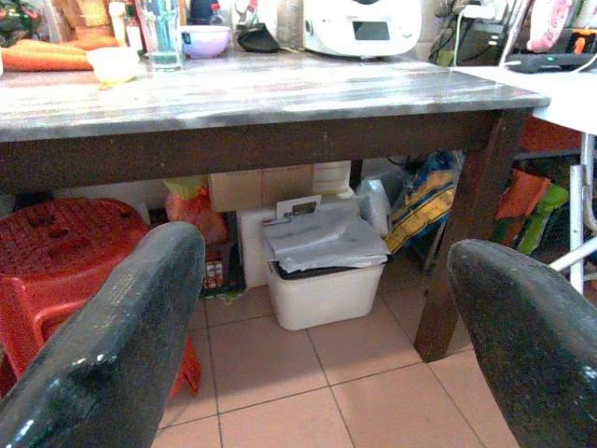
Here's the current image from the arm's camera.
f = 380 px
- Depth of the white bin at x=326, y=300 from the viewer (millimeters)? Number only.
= 1064
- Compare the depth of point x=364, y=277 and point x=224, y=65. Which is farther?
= point x=364, y=277
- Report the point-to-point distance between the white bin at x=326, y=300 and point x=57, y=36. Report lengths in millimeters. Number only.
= 931
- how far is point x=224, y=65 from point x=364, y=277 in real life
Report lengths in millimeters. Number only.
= 642
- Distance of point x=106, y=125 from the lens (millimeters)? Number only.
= 447
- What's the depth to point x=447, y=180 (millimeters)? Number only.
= 1017
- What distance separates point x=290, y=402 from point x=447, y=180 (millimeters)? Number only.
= 698
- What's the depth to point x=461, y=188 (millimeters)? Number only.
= 782
